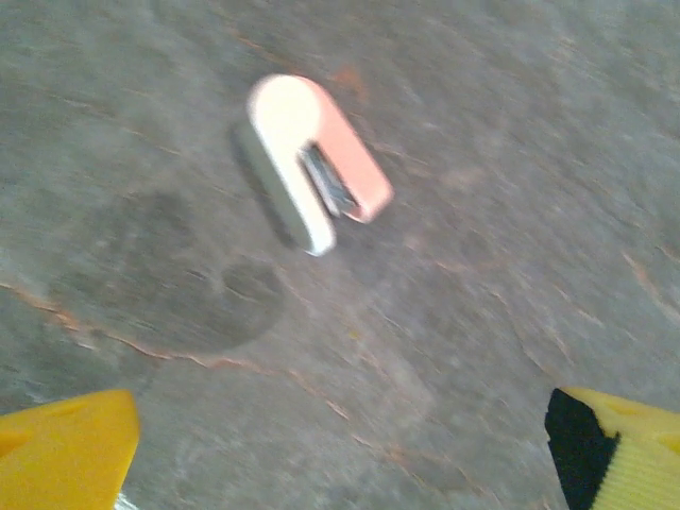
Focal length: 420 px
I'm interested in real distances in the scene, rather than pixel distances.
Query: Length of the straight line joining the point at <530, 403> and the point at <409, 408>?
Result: about 0.09 m
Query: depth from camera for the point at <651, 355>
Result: about 0.29 m
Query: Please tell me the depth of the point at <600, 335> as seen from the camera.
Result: about 0.27 m
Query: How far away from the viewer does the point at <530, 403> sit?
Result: about 0.25 m
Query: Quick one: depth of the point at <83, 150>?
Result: about 0.15 m
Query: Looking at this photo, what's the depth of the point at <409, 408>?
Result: about 0.21 m
